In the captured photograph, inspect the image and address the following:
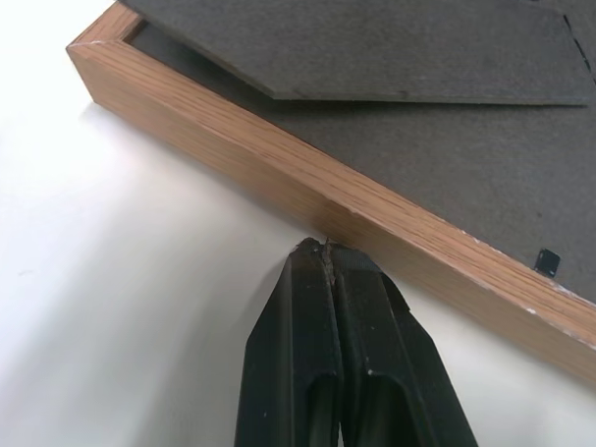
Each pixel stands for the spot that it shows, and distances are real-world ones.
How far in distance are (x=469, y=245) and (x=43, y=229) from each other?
106 millimetres

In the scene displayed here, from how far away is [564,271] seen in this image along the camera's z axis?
95 millimetres

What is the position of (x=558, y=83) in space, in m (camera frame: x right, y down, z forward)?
(0.081, -0.044, 0.121)

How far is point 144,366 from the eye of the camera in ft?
0.291

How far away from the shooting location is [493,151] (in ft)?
0.348

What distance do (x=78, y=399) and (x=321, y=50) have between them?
0.319 feet

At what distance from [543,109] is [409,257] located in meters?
0.071

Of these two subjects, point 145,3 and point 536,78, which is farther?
point 536,78

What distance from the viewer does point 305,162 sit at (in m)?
0.088

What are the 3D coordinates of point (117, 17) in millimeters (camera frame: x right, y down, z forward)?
(-45, -51, 94)

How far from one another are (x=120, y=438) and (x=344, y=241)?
0.067 meters

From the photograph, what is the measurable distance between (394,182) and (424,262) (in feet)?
0.066

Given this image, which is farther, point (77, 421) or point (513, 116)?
point (513, 116)

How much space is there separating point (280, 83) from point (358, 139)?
0.078 feet

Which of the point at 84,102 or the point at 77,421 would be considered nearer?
the point at 77,421

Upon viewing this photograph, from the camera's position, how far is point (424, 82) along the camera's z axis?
0.329ft

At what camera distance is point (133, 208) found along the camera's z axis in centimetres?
10.2

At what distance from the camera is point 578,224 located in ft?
0.336

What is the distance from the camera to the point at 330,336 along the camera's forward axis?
6.2cm

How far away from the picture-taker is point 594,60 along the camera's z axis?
13.2 cm

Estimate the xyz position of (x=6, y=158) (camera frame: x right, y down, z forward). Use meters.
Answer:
(-0.079, -0.018, 0.103)
